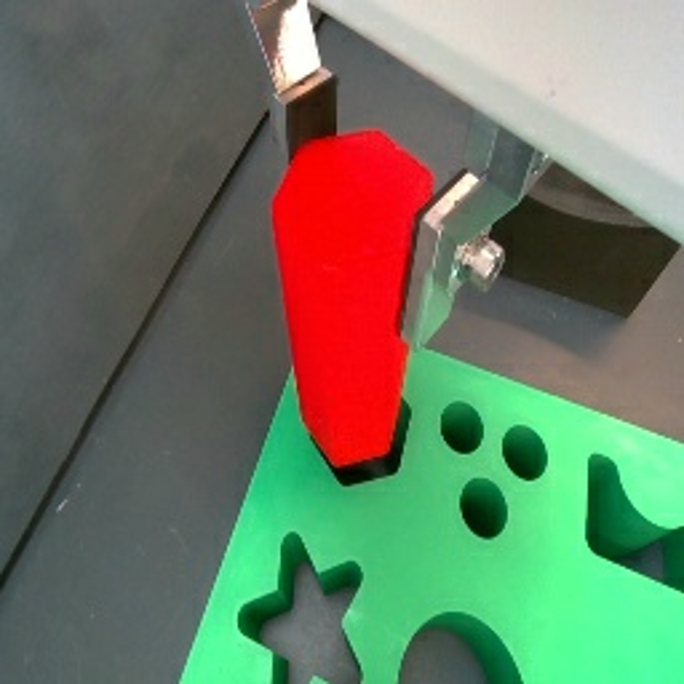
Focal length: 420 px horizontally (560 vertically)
Judge whether pixel column 92, row 260 lies more than 10 centimeters away from the camera. Answer in JSON.
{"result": true}
what is distance of pixel column 321, row 511 to the camera
(in centimeters) Roughly is fine. Answer in JSON.
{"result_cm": 20}
What depth does the camera see pixel column 110, row 567 at in centimeters? Roughly is fine. Answer in JSON.
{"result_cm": 24}
Pixel column 343, row 142 or pixel column 308, row 500: which one is nearer the camera? Answer in JSON.
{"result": "pixel column 343, row 142"}
Say the depth of pixel column 292, row 225. (in centimeters) Roughly is fine. Answer in JSON.
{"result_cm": 12}
What's the depth of pixel column 116, row 428 in this frame in centimeters? Roughly is fine. Answer in JSON.
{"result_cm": 28}
Between pixel column 343, row 142 and pixel column 110, row 567, what's the distance in centimeters? Roughly is fine. Answer in JSON.
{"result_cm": 22}
